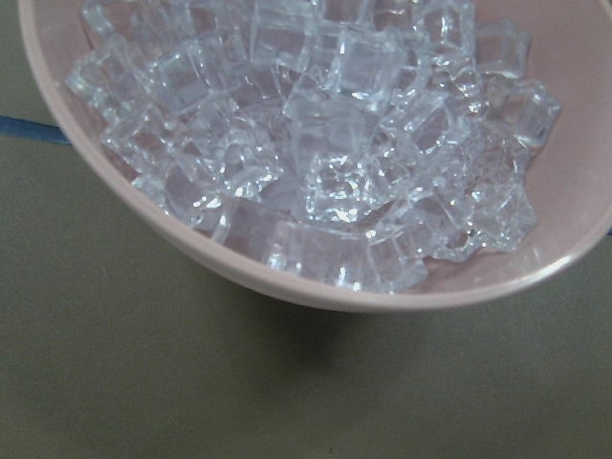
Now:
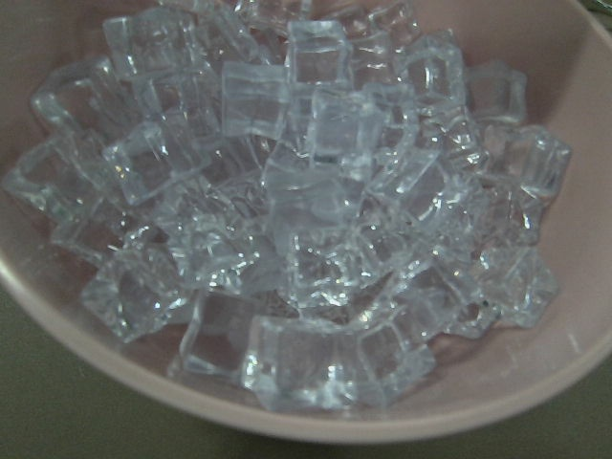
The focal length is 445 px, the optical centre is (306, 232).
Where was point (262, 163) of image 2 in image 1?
[285, 94]
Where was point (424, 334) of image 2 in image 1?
[420, 250]
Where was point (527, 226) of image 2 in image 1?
[515, 171]
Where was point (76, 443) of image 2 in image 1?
[102, 328]
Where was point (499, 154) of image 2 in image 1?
[498, 105]
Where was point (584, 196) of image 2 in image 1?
[567, 148]
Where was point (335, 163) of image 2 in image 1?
[354, 97]
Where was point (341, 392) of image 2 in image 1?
[349, 284]
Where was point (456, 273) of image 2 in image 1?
[452, 203]
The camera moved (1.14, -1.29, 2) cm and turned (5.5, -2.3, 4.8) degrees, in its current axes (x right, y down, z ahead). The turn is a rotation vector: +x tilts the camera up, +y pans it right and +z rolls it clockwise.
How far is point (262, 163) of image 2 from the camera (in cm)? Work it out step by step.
In image 1: (285, 94)
Lens distortion: small
With the camera's turn undone = (285, 94) rotated by (-5.5, 2.3, -4.8) degrees = (294, 141)
Shift in x = 294 - 262 = 32 px
Pixels from centre = 294 - 306 = -12 px
Depth = (focal length * move right - pixels from centre * move ahead) / shift = (445 * 1.14 - (-12) * 2) / 32 = (507.3 - (-24)) / 32 = 531.3 / 32 = 16.6 cm
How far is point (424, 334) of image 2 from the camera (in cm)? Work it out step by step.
In image 1: (420, 250)
Lens distortion: small
With the camera's turn undone = (420, 250) rotated by (-5.5, 2.3, -4.8) degrees = (443, 283)
Shift in y = 283 - 334 = -51 px
Pixels from centre = 283 - 232 = 51 px
Depth = (focal length * move down - pixels from centre * move ahead) / shift = (445 * (-1.29) - 51 * 2) / (-51) = (-574.05 - 102) / (-51) = -676.05 / (-51) = 13.3 cm
